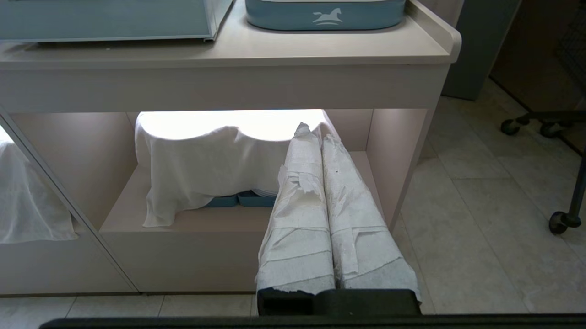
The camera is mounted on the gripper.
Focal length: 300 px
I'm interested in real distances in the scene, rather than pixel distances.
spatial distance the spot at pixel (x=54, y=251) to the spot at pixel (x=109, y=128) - 41.3 cm
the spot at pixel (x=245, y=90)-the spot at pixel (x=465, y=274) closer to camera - the spot at pixel (x=245, y=90)
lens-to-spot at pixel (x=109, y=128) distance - 90.6 cm
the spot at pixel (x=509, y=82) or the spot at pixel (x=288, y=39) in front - the spot at pixel (x=288, y=39)
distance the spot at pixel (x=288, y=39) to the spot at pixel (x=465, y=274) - 112.8 cm
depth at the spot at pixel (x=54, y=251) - 90.7 cm
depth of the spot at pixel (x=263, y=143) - 74.9 cm
